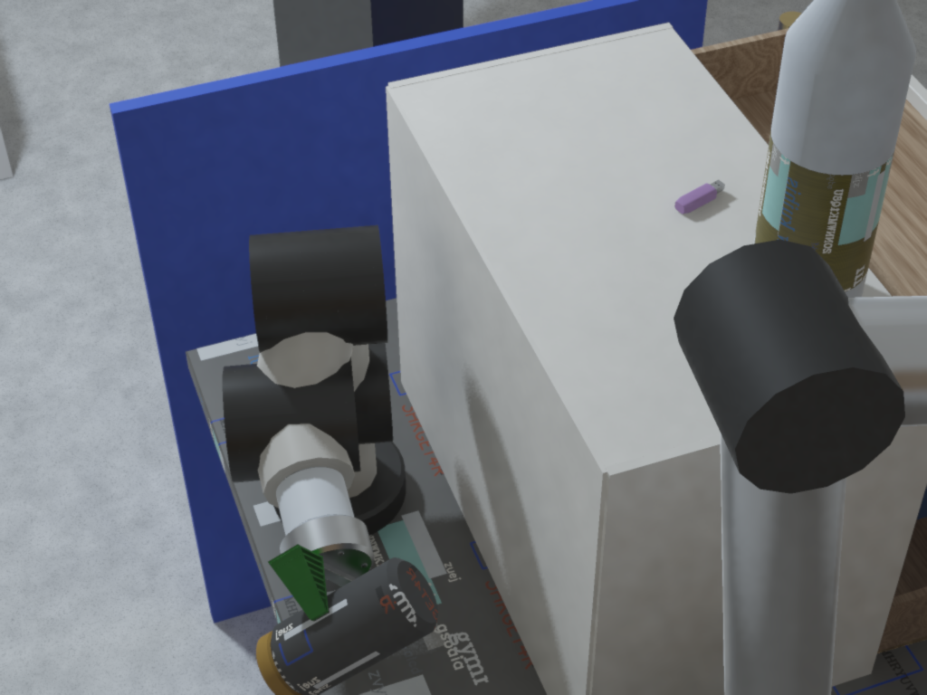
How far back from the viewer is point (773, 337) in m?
0.840

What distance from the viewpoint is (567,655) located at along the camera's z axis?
1.350 meters

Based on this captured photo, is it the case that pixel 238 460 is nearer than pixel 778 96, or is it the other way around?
pixel 778 96

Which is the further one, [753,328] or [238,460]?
[238,460]

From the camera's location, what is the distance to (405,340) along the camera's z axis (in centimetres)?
166.3

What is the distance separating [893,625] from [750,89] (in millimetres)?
539

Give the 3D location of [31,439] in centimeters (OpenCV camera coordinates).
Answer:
(-73.0, 15.5, 271.7)

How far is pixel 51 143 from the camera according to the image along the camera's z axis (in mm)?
3307

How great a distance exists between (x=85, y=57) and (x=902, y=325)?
2932 mm

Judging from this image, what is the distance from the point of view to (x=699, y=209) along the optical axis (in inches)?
52.65

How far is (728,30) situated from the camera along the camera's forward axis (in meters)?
3.581

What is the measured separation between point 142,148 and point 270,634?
72.2 centimetres

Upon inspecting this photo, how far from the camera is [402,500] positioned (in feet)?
5.264

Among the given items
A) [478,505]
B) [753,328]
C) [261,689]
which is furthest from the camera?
[261,689]

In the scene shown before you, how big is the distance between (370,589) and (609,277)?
12.21 inches

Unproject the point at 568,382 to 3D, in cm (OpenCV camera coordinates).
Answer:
(7.8, 2.6, 119.5)

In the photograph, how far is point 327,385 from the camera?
137.7 cm

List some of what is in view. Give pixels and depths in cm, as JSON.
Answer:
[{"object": "plug", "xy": [699, 196], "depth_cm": 133.1}]
